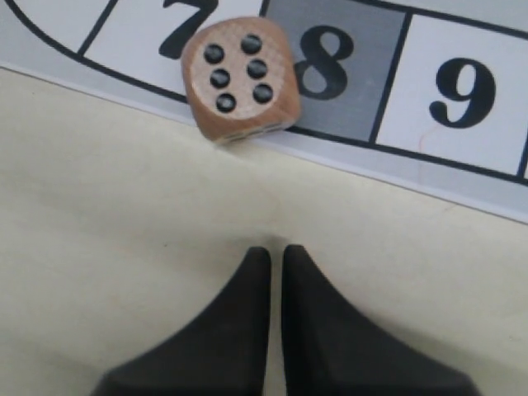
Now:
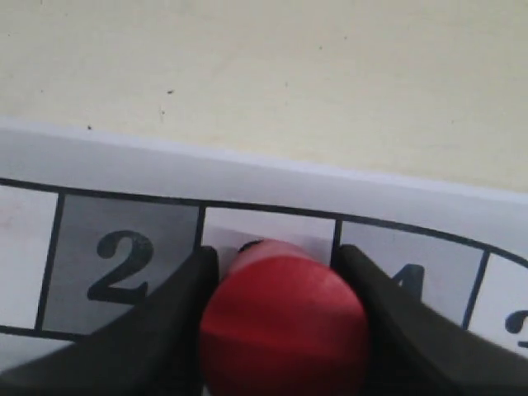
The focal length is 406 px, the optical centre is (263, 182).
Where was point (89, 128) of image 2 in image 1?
out of view
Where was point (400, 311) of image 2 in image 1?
on the gripper
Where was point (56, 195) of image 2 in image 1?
out of view
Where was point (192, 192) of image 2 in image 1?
out of view
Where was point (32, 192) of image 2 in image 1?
out of view
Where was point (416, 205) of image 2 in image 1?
out of view
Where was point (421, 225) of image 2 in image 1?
out of view
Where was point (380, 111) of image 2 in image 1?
out of view
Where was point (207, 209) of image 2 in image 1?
out of view
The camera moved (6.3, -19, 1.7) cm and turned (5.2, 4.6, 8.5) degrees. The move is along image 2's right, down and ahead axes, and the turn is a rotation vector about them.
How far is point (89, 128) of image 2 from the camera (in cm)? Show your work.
In image 1: out of view, so can't triangulate
Depth by eye ≈ 13.8 cm
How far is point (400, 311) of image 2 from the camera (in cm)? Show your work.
In image 1: it moves with the camera, so can't triangulate
Depth by eye ≈ 8.0 cm
